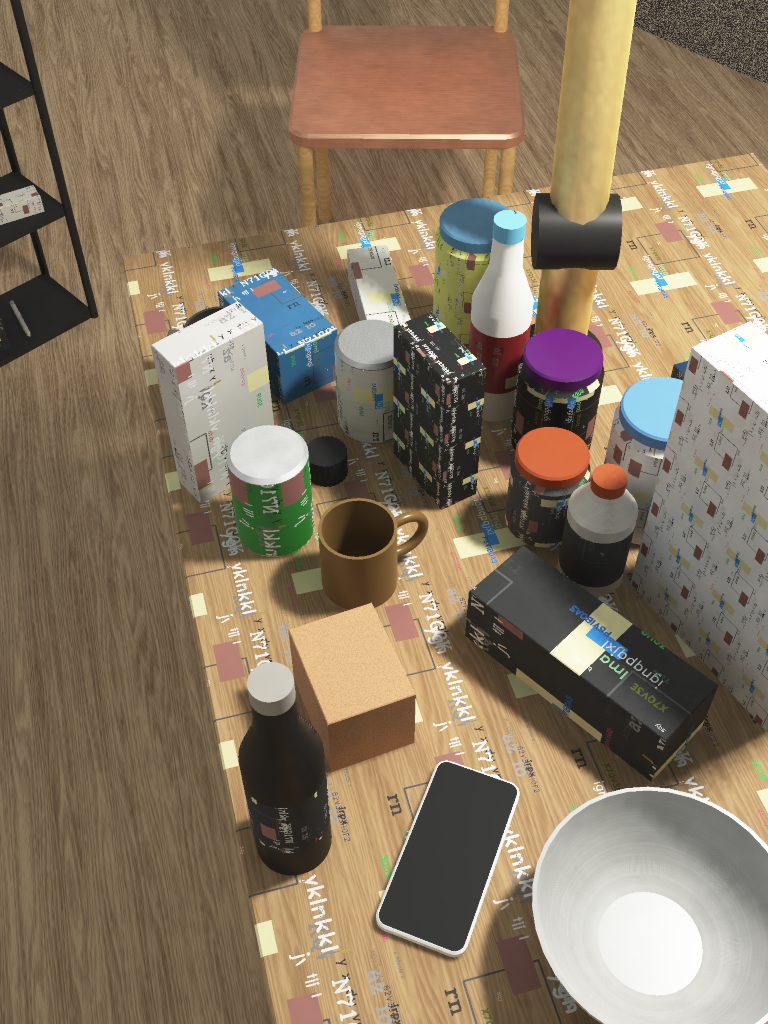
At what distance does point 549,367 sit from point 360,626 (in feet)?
1.049

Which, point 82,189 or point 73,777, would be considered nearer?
point 73,777

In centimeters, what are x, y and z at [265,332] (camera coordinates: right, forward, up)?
(-12.3, 120.1, 18.7)

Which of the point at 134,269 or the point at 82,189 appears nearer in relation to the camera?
the point at 134,269

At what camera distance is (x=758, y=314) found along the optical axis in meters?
1.325

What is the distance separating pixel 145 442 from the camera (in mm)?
2250

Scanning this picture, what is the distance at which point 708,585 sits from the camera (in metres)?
0.962

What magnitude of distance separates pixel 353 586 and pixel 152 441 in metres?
1.309

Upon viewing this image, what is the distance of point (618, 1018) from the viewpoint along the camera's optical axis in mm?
801

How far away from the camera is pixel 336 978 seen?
84.4 cm

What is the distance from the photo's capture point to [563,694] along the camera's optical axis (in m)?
0.968

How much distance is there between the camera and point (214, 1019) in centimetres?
155.1

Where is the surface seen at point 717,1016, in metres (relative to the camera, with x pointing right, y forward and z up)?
(0.232, 0.803, -0.350)

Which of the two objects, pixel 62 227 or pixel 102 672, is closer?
pixel 102 672

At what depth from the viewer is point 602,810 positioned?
869mm

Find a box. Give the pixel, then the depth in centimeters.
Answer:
(589, 661), 94.0 centimeters

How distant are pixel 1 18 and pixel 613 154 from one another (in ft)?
9.453

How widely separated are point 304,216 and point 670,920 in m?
1.691
